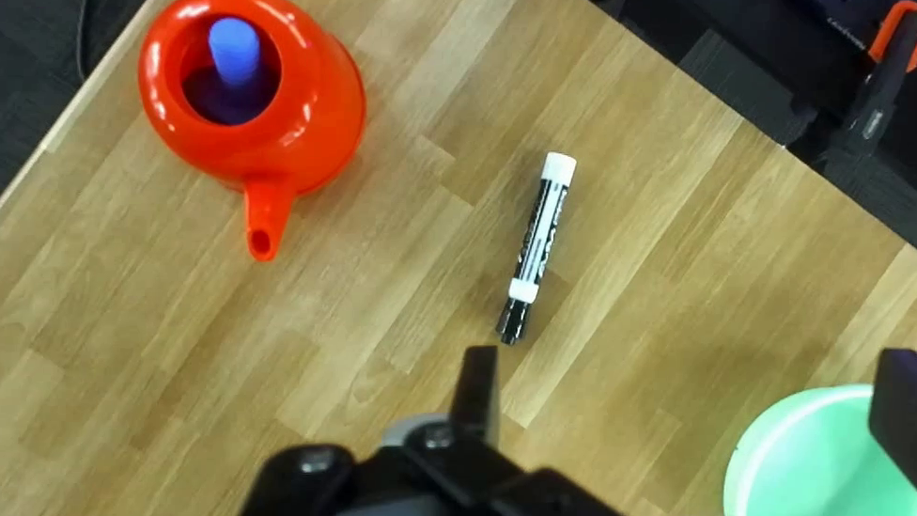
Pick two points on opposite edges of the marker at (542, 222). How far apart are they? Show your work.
Real span ≈ 12.1 cm
Edges: (508, 344), (562, 154)
Span in the image = √((562 - 508)² + (344 - 154)²) = 198 px
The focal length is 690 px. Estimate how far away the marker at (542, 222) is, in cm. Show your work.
Depth = focal length · real span / span in the image = 690 · 12.1 / 198 = 42.2 cm
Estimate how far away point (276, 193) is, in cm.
36.3
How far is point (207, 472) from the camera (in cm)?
42.9
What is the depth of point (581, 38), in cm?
43.9
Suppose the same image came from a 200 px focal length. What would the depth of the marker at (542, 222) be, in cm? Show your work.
Depth = focal length · real span / span in the image = 200 · 12.1 / 198 = 12.2 cm
